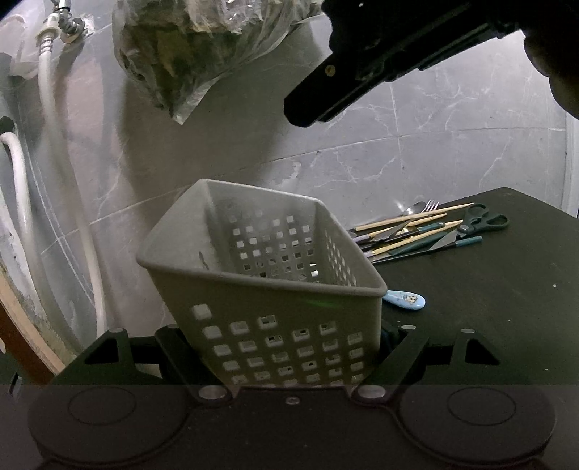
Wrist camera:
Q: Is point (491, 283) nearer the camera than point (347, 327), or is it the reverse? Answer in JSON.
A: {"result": "point (347, 327)"}
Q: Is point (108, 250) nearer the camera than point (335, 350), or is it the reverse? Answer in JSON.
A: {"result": "point (335, 350)"}
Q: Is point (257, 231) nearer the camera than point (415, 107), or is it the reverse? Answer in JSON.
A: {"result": "point (257, 231)"}
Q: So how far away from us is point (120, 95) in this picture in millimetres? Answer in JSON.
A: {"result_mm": 288}
